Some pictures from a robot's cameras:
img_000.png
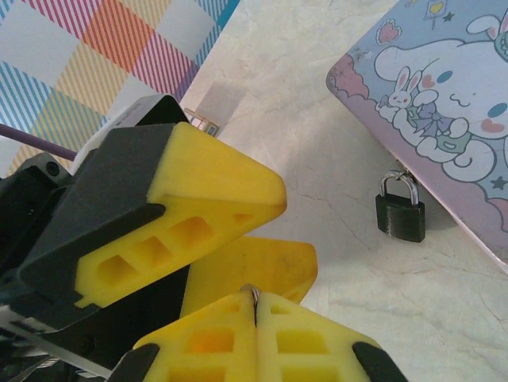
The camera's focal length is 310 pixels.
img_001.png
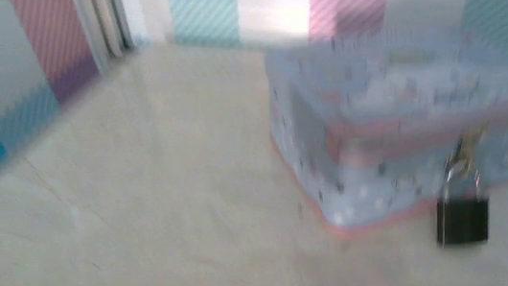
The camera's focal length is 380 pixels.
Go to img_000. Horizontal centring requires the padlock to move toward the left.
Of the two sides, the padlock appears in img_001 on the right.
